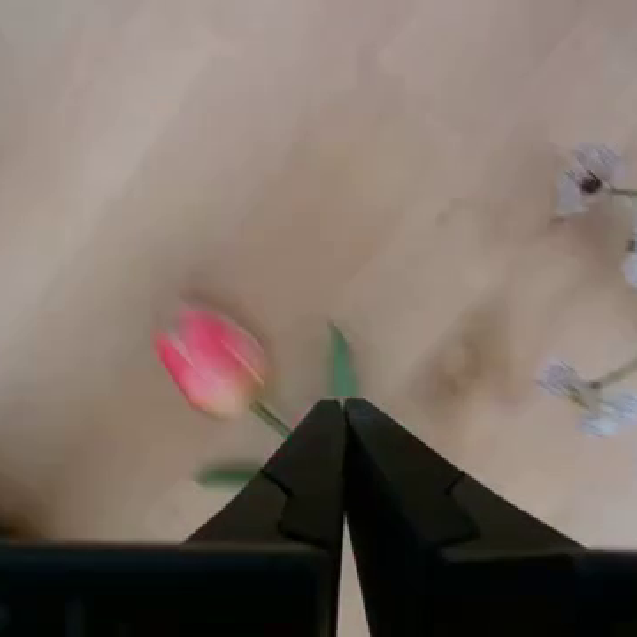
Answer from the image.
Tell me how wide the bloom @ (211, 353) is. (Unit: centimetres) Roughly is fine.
~4 centimetres.
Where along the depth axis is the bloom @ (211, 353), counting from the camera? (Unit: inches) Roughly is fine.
~8 inches.
